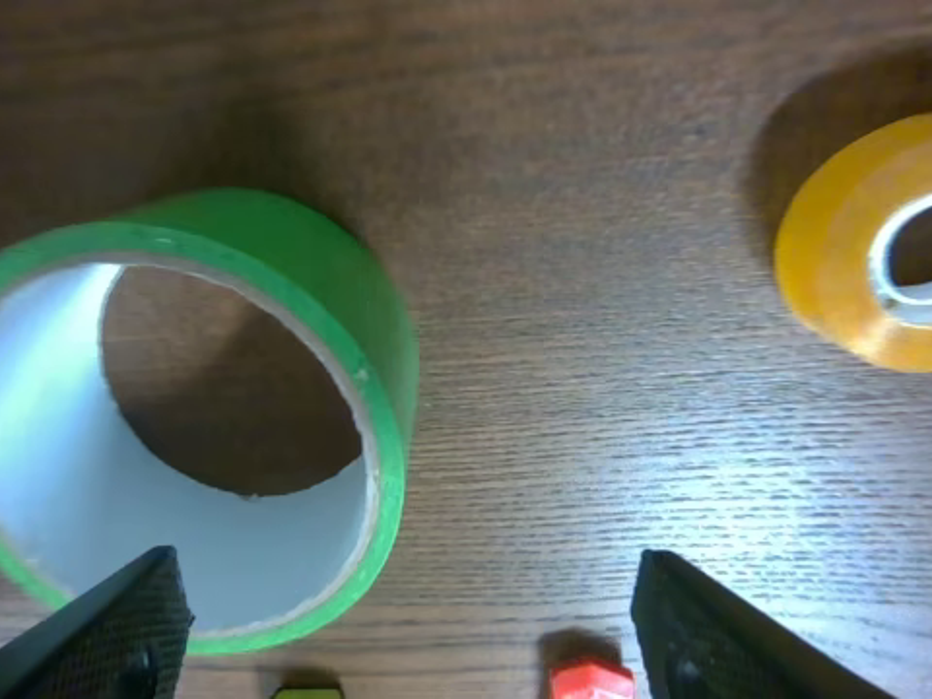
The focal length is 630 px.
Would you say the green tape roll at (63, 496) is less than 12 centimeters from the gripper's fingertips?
yes
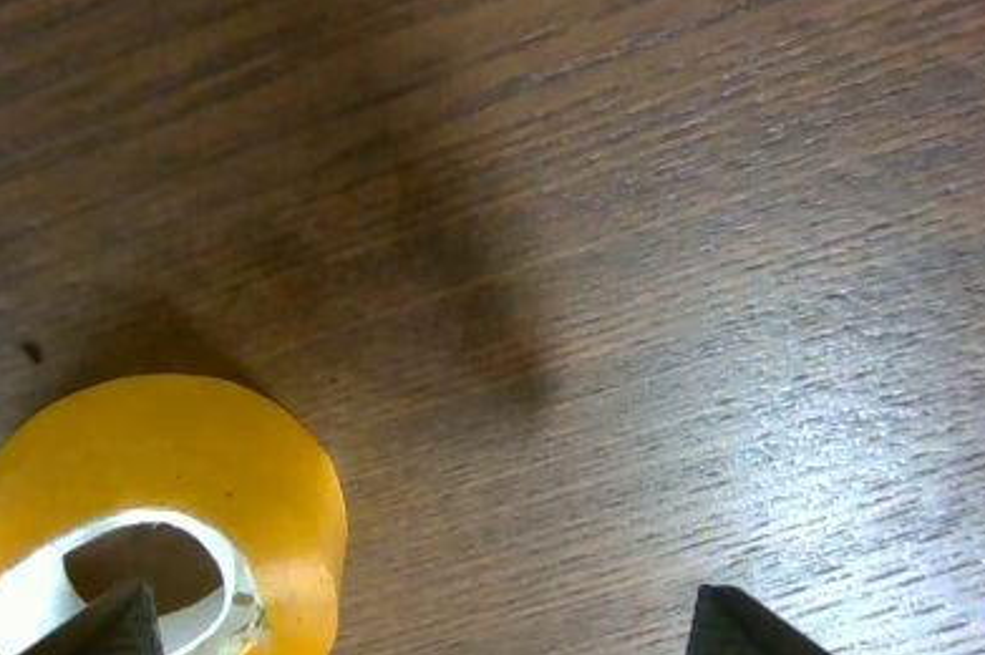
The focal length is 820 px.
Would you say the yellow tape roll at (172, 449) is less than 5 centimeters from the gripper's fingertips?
yes
